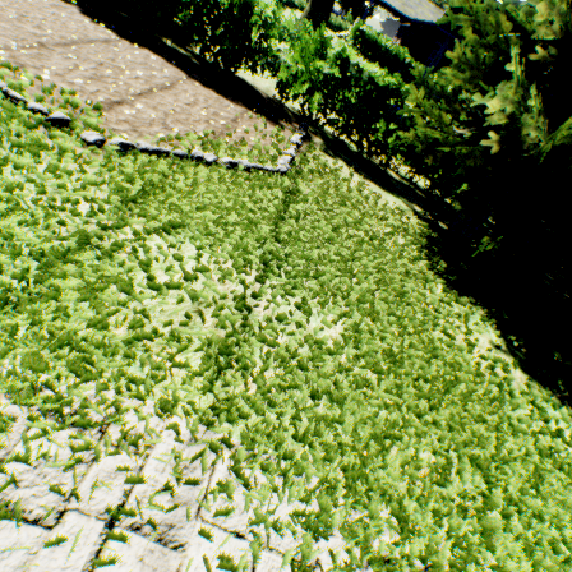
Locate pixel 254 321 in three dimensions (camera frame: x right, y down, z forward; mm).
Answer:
(-273, 296, 3644)

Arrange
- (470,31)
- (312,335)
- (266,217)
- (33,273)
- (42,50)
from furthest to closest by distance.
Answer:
(470,31), (42,50), (266,217), (312,335), (33,273)

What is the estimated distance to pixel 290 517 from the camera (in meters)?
2.58

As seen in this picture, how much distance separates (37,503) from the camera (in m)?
2.04

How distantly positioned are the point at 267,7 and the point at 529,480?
9.61m

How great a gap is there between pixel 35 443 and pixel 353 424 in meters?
2.16

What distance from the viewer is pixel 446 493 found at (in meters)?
3.31

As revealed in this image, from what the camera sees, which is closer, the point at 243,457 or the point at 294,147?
the point at 243,457

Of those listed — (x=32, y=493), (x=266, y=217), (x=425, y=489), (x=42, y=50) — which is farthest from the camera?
(x=42, y=50)

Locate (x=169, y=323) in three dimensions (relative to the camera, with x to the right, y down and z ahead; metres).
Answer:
(-0.89, 0.27, 3.15)

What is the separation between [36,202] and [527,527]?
481cm

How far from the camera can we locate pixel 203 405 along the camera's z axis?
2.84 meters

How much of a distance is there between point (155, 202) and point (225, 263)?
97 centimetres

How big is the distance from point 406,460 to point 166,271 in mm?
2475

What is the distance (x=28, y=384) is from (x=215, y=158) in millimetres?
3862

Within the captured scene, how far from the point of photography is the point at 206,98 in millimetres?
7310

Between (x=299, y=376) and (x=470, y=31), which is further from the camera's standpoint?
(x=470, y=31)

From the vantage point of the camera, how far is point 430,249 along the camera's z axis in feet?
22.7

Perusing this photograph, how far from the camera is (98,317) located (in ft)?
9.26

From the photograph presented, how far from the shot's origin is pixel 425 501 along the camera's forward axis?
3.12 meters

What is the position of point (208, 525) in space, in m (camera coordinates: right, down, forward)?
(-0.42, 1.29, 2.33)

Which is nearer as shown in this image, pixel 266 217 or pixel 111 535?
pixel 111 535

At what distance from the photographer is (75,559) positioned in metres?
1.97
